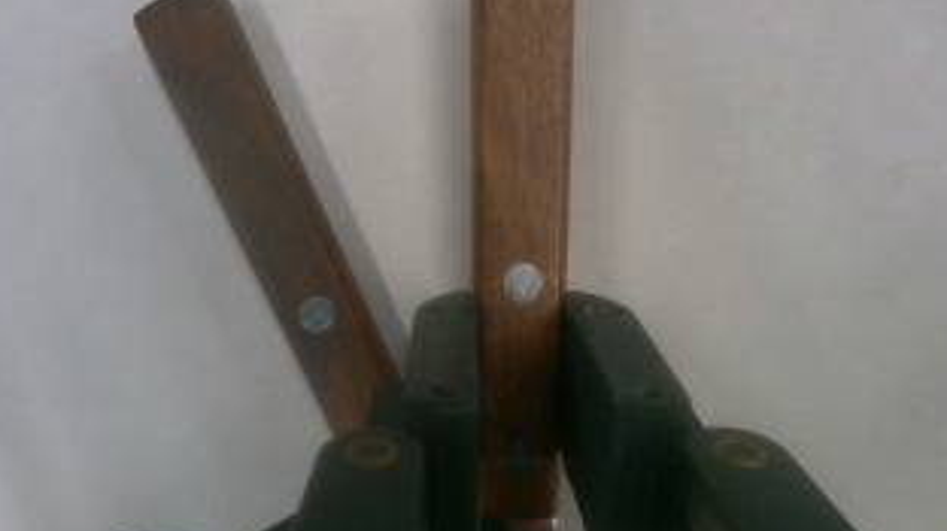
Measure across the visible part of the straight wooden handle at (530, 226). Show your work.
Actual size ~ 1.2 cm
Opposite edges: (476, 225), (567, 228)
Size in pixels = sqrt((567 - 476)**2 + (228 - 225)**2) = 91 px
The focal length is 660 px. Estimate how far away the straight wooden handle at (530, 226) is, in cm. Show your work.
Depth = focal length * actual size / size in pixels = 660 * 1.2 / 91 = 8.7 cm
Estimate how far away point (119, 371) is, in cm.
12.1
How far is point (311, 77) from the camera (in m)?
0.123
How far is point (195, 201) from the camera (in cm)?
12.2
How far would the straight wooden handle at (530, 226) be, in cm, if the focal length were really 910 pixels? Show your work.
Depth = focal length * actual size / size in pixels = 910 * 1.2 / 91 = 12.0 cm
